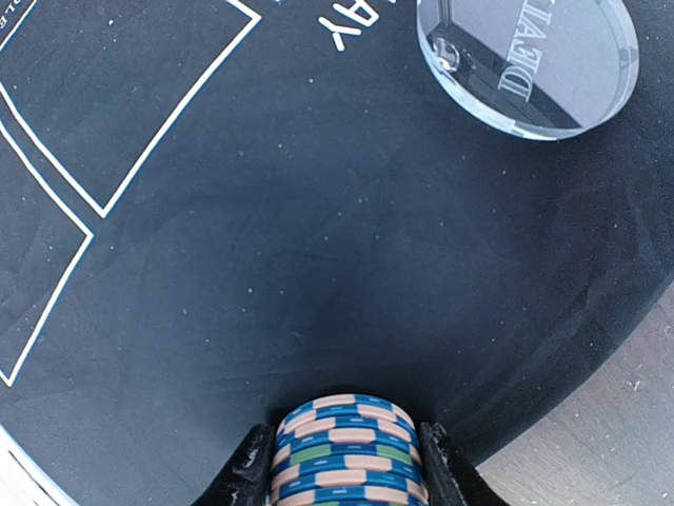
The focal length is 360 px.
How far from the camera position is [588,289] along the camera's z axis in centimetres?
8.3

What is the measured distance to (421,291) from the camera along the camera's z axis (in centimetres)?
8.4

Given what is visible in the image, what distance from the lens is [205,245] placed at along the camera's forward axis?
0.085 meters

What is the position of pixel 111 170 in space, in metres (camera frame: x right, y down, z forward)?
(-0.066, -0.023, 0.087)

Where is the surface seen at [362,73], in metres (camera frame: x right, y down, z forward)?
(0.005, -0.042, 0.079)

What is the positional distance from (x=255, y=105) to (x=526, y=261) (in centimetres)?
7.7

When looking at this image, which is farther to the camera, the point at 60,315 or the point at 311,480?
the point at 60,315

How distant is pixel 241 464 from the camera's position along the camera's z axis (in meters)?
0.069

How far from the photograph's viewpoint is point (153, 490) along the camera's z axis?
0.324 feet

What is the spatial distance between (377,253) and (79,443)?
133 millimetres

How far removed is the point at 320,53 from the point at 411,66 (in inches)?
0.88

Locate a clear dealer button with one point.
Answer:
[527, 63]

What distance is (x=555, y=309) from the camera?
83 mm

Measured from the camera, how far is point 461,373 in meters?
0.087

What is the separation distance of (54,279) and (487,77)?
14.3 cm

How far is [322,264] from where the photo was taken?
0.084 m
